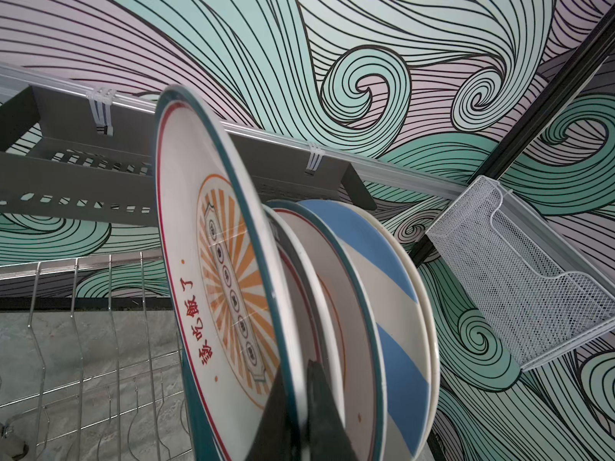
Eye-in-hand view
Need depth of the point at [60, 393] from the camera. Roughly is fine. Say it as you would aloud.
thirty-nine centimetres
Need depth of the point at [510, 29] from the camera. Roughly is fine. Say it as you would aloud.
thirty-eight centimetres
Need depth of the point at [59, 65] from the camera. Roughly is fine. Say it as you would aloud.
twenty-eight centimetres
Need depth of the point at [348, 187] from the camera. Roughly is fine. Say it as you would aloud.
forty-two centimetres
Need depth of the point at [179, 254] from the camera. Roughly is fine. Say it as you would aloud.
nineteen centimetres
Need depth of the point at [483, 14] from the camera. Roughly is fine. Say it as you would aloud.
thirty-six centimetres
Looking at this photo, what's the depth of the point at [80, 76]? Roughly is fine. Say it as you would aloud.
twenty-nine centimetres
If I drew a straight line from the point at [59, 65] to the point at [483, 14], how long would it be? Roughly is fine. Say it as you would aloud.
fifty-four centimetres
